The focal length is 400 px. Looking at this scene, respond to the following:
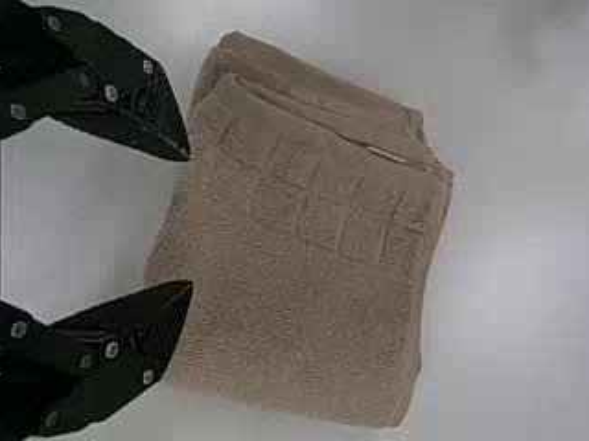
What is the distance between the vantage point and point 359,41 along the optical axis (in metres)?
0.31

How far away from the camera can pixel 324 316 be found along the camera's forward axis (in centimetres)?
23.9

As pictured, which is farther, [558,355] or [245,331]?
[558,355]

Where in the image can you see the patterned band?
(315,201)

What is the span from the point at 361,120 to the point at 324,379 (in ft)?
0.55

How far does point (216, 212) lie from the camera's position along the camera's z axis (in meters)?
0.23

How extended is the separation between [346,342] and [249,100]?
0.518ft

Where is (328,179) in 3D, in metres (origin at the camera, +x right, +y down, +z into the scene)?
(0.022, -0.026, 0.248)

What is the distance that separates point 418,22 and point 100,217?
283 mm

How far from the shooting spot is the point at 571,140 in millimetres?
360

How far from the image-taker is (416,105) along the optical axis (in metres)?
0.31

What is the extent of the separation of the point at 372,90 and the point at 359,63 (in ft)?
0.08

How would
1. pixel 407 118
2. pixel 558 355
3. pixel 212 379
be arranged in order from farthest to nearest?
pixel 558 355, pixel 407 118, pixel 212 379

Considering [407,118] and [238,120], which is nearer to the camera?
[238,120]

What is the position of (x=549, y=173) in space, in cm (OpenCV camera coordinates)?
(23.7, -4.4, 34.8)

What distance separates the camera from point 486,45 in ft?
1.12

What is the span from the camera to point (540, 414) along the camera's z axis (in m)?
0.32

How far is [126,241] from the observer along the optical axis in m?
0.25
